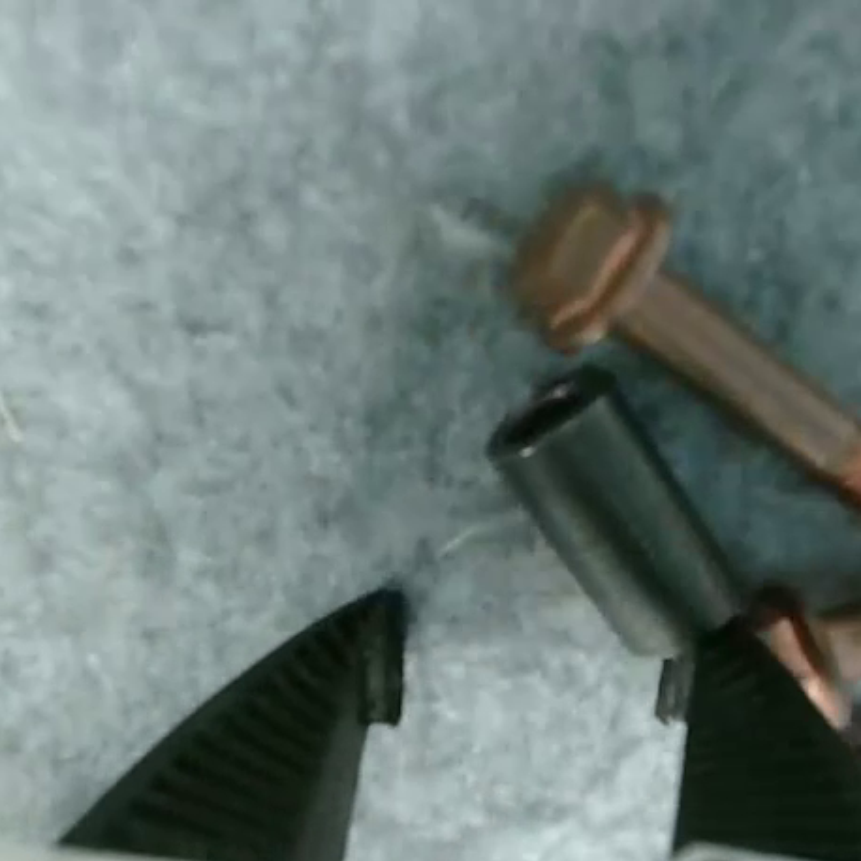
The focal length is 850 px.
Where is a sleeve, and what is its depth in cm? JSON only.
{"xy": [617, 510], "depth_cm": 10.8}
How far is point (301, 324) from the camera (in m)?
0.106
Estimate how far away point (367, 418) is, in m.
0.110
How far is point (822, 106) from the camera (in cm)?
10.5
